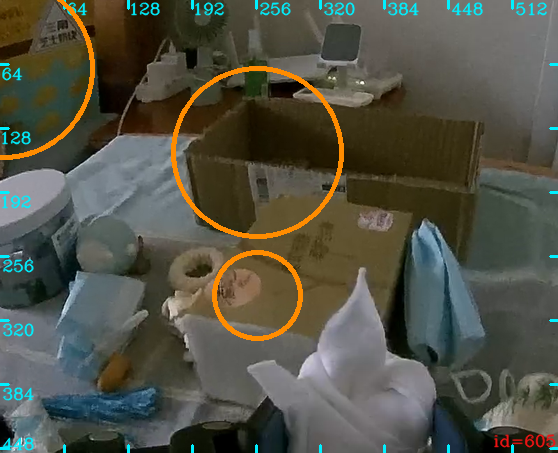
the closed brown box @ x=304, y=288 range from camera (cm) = 26.2
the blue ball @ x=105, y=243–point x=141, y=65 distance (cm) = 77.7
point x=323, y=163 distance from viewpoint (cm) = 51.1
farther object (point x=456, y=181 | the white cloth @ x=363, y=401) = point x=456, y=181
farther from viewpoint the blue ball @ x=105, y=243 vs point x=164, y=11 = point x=164, y=11
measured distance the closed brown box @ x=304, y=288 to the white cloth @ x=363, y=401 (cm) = 13.4
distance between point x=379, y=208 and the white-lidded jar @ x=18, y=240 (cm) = 26.4
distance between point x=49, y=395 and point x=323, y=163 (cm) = 33.2
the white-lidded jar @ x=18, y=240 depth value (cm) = 34.9
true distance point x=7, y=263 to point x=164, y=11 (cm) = 94.7
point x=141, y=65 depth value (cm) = 104.0
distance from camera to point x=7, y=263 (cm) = 35.5
